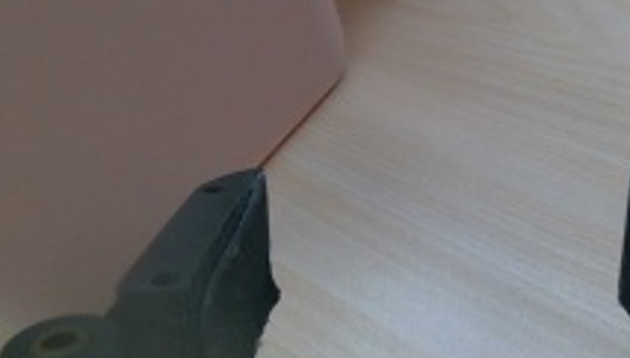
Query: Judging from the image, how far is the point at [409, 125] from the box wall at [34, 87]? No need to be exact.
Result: About 117 mm
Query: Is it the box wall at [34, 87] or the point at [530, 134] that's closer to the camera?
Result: The box wall at [34, 87]
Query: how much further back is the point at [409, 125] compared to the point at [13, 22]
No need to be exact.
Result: About 77 mm
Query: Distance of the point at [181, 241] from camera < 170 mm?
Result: Yes
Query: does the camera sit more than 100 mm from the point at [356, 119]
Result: Yes
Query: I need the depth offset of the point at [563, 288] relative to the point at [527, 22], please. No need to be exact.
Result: About -61 mm
